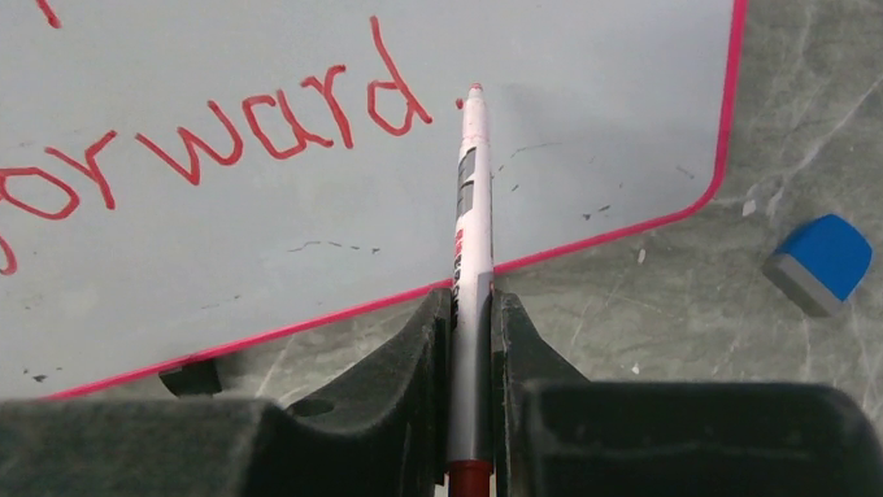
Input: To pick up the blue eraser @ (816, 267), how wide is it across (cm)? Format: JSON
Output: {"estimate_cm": 5.5}
